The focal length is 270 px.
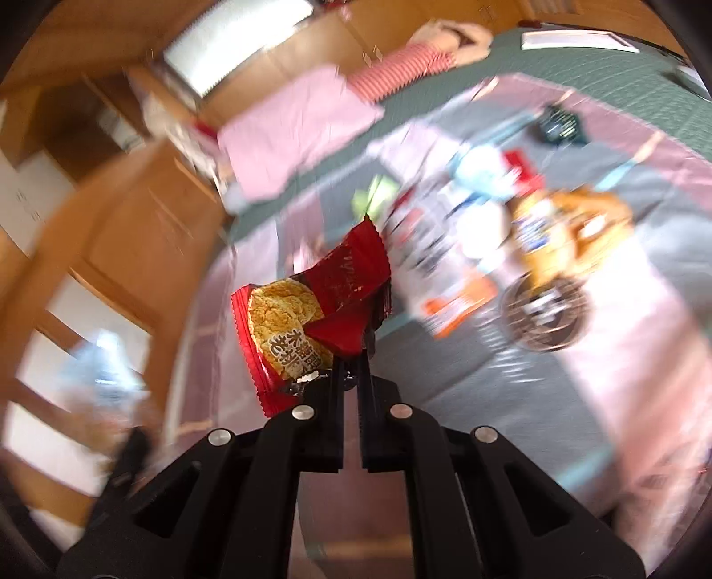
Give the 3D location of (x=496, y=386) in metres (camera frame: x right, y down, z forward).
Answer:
(0.111, 0.075, 0.181)

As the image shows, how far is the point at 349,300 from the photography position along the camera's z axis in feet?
0.371

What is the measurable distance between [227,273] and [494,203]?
584 mm

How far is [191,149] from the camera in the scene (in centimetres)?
83.0

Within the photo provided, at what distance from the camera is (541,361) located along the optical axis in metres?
0.169

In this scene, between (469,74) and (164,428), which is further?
(469,74)

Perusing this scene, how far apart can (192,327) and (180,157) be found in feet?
2.257

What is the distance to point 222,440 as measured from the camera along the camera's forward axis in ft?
0.202

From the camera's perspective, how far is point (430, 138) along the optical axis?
44.0cm

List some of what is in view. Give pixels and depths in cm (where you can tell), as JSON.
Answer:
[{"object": "brown snack bag", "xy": [574, 232], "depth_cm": 16.2}, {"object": "dark small packet", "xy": [560, 122], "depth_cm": 22.9}, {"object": "white sheet", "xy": [578, 40]}, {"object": "red snack wrapper", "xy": [311, 316], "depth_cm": 11.4}, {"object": "green mat", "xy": [623, 84]}]

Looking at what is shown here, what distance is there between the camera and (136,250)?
489 mm

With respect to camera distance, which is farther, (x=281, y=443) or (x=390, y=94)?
(x=390, y=94)

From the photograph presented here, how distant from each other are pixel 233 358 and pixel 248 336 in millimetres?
337

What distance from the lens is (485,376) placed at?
191 millimetres

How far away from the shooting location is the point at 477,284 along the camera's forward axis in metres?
0.227

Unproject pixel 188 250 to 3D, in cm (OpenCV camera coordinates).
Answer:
(-45.4, -10.6, 65.4)

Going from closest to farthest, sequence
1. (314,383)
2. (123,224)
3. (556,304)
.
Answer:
1. (314,383)
2. (556,304)
3. (123,224)

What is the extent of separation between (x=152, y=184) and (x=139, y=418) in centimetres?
64.6
